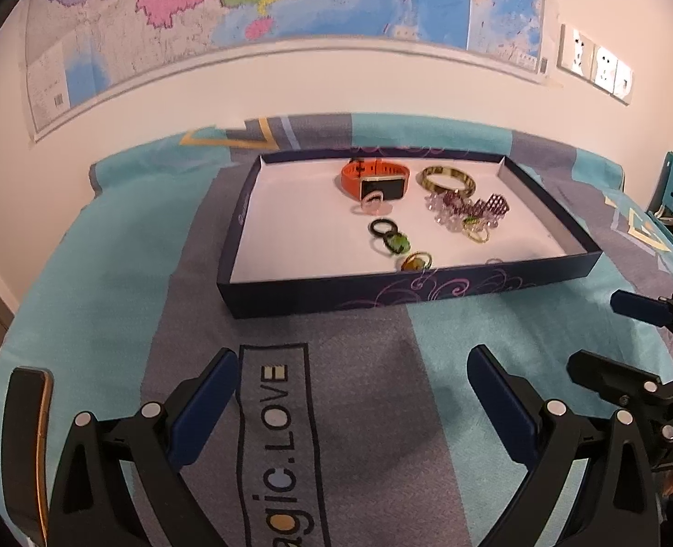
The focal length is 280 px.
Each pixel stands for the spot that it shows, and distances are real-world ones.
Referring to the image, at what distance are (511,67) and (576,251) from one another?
11.87 inches

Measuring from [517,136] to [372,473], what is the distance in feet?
1.556

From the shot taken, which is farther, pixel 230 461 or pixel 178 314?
pixel 178 314

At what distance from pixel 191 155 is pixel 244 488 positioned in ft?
1.284

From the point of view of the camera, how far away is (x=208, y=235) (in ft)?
0.745

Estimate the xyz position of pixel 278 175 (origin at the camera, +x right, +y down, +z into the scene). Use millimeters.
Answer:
(-62, -103, 284)

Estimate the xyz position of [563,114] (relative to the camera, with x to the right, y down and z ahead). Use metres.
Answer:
(0.392, -0.279, 0.317)

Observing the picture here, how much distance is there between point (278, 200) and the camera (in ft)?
0.844

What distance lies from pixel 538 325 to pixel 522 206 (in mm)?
165

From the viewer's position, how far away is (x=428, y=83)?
0.310 metres

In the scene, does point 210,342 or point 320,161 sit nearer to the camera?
point 210,342

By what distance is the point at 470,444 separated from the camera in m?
0.111

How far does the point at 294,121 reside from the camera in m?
0.331

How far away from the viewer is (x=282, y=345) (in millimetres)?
156

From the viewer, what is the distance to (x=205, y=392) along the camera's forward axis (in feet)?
0.261

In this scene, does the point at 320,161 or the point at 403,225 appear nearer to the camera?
the point at 403,225

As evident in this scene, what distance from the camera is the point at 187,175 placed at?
335mm

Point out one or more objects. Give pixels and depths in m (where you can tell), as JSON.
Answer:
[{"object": "dark blue tray", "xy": [395, 289], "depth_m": 0.161}, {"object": "orange watch", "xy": [375, 179], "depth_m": 0.237}, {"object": "dark phone-like slab", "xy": [27, 451]}, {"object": "purple bead bracelet", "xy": [469, 207]}, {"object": "brown bangle", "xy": [446, 180]}, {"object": "pink ring", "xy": [373, 202]}]
